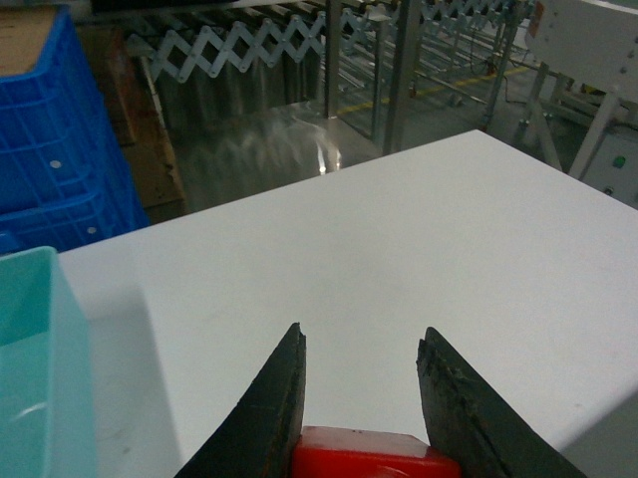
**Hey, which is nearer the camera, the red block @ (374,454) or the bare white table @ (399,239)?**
The red block.

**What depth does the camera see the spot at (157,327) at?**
0.427 m.

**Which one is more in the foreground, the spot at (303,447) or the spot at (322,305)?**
The spot at (303,447).

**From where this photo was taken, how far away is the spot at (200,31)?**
1.270 m.

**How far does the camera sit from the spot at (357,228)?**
0.570 m.

